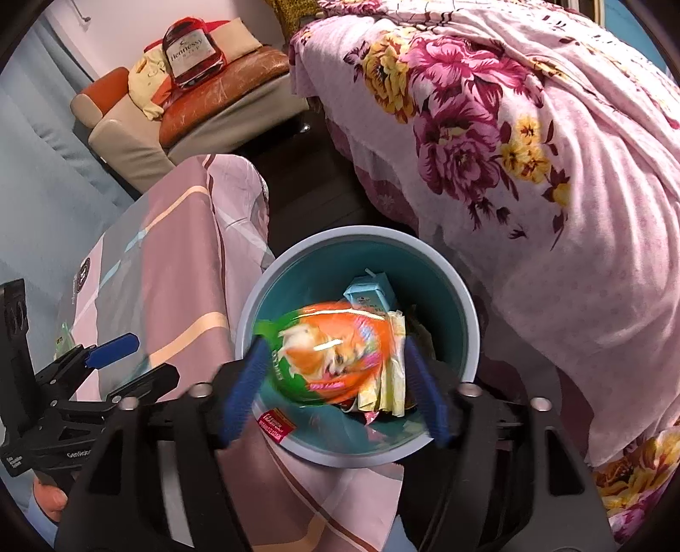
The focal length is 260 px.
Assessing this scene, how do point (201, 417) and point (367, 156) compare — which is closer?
point (201, 417)

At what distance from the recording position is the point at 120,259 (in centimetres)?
31.3

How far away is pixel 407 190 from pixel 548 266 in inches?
8.50

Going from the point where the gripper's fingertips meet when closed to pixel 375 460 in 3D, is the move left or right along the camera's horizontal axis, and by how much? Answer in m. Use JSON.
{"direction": "right", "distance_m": 0.031}

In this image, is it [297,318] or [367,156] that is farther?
[367,156]

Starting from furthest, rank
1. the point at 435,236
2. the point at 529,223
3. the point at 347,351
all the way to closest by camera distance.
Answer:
the point at 435,236 > the point at 529,223 > the point at 347,351

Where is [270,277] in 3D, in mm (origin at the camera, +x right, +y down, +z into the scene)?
(-70, 3, 275)

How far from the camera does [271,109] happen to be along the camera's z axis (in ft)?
2.993

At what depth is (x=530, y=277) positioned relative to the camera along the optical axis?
0.166 m

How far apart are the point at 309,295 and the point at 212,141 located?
951 mm

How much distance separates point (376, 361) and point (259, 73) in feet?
3.666

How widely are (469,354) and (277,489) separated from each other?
0.612ft

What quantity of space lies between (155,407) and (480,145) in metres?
0.259

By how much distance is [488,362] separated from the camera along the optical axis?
32.2 cm

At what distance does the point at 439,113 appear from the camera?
0.193 m

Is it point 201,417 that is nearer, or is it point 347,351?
point 201,417

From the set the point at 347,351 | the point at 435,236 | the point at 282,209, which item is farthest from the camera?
the point at 282,209

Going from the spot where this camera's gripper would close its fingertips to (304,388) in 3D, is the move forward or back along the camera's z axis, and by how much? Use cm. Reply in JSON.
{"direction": "back", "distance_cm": 1.9}

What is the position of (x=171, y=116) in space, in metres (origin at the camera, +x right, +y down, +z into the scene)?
(-0.733, -0.706, 0.838)

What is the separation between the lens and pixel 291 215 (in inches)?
39.08

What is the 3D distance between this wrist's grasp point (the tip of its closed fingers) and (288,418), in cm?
15.2

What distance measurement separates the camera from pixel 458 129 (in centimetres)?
18.6

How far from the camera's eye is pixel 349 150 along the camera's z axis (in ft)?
1.932

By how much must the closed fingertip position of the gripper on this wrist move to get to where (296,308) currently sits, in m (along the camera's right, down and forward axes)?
(-0.051, 0.007, 0.202)

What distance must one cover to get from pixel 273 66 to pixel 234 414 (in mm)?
1145

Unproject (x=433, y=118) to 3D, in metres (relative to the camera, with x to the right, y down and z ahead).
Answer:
(0.092, -0.147, 0.203)

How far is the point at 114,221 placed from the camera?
28.88 inches
